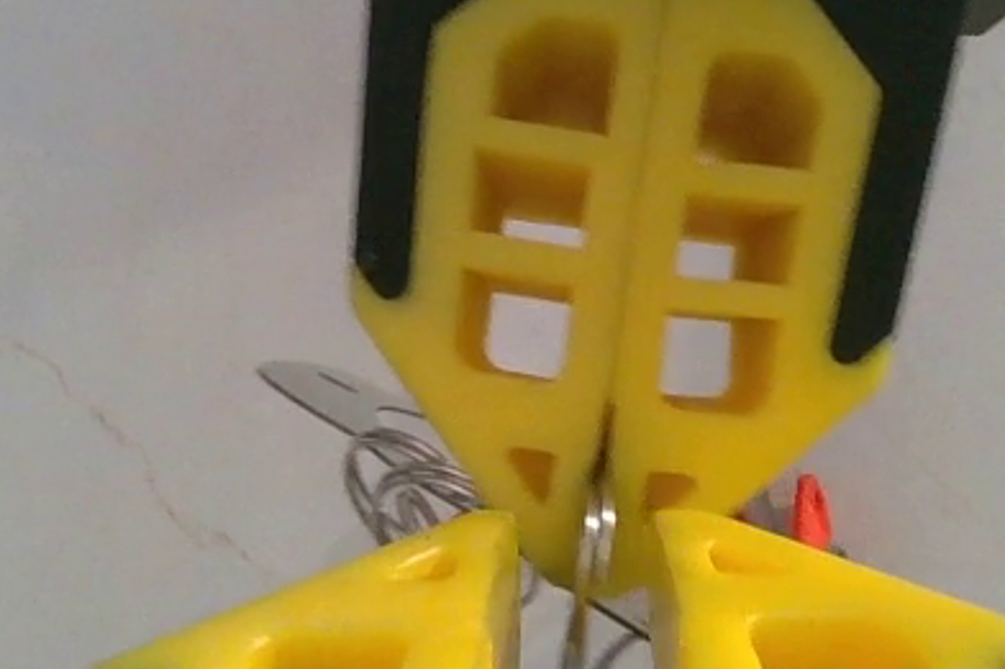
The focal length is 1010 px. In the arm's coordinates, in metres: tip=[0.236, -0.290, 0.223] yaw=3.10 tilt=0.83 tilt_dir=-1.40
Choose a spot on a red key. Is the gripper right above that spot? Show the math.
Red key: pixel (811, 511)
Where the gripper would land: (590, 560)
Gap right in the picture: about 0.018 m
Gap up in the picture: about 0.012 m
Picture right, in the arm's axes = (cos(yaw), sin(yaw)) = (cos(3.10), sin(3.10)) = (-0.999, 0.042)
Picture up, in the arm's axes = (-sin(yaw), cos(yaw)) = (-0.042, -0.999)
Move = gap right * picture right + gap up * picture up = 0.018 * (-0.999, 0.042) + 0.012 * (-0.042, -0.999) = (-0.018, -0.011) m
New position = tip + move = (0.236, -0.290) + (-0.018, -0.011) = (0.218, -0.301) m
Distance to move = sqrt((-0.018)^2 + (-0.011)^2) = 0.021 m
Lined up (within 0.02 m)? 0.021 >= 0.02, so no
